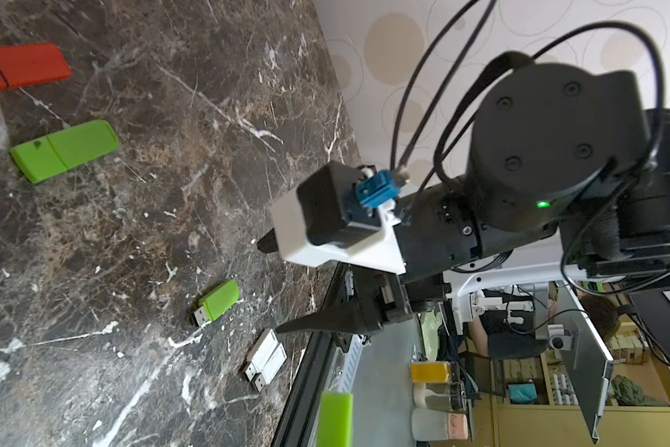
Tip to tip, the green usb drive at 43,157 measures about 5.7 cm.
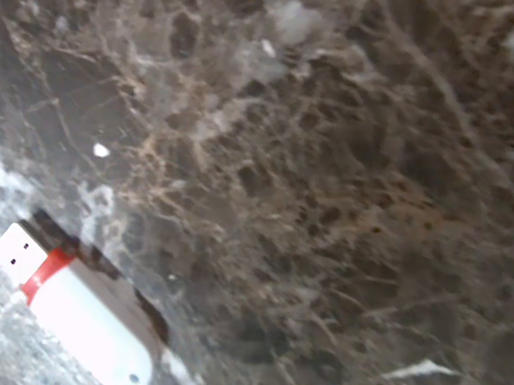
Tip to tip, the small white usb drive measures about 5.5 cm.
